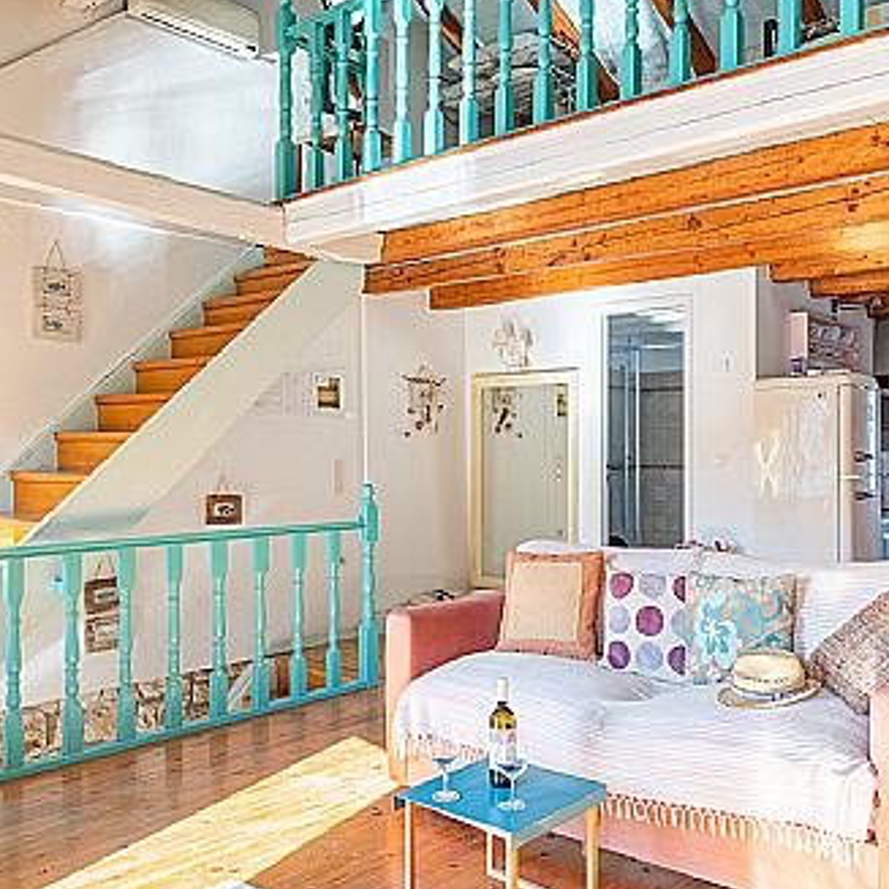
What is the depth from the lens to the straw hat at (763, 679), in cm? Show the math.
Edges: (719, 691), (818, 682)
Physical size across the view: about 30.6 cm
Apparent size = sqrt((818 - 719)^2 + (691 - 682)^2) = 99 px
Focal length: about 970 px
Distance = focal length * physical size / apparent size = 970 * 30.6 / 99 = 299.8 cm
